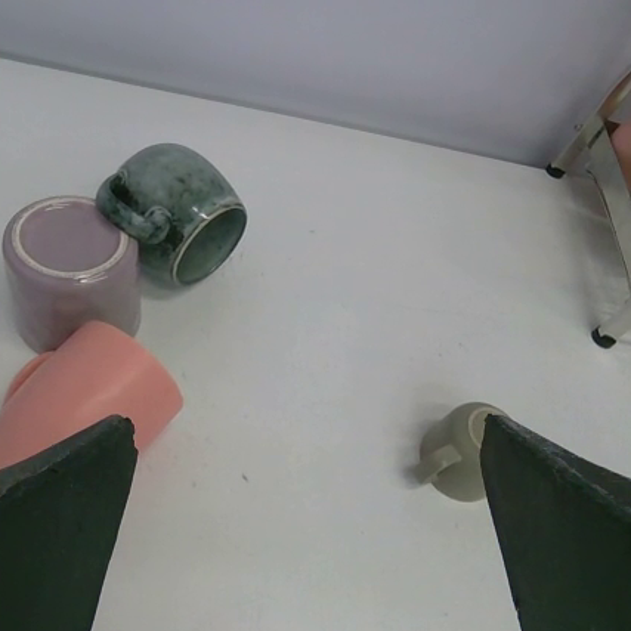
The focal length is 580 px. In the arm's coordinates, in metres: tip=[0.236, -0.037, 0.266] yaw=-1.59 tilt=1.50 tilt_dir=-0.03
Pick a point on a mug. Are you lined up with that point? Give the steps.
Mug: at (99, 377)
Where the gripper would land if lowered straight down: (201, 618)
Offset right in the image ≈ -0.079 m
Offset up in the image ≈ 0.107 m
Image right, in the arm's axes = (cos(yaw), sin(yaw)) = (cos(-1.59), sin(-1.59)) = (-0.019, -1.000)
Image up, in the arm's axes = (-sin(yaw), cos(yaw)) = (1.000, -0.019)
Move = offset right × image right + offset up × image up = -0.079 × (-0.019, -1.000) + 0.107 × (1.000, -0.019) = (0.109, 0.077) m
Goal = tip + move = (0.236, -0.037) + (0.109, 0.077) = (0.345, 0.040) m
Distance to move = √(0.109² + 0.077²) = 0.133 m
Lined up (within 0.02 m)? 0.133 ≥ 0.02, so no
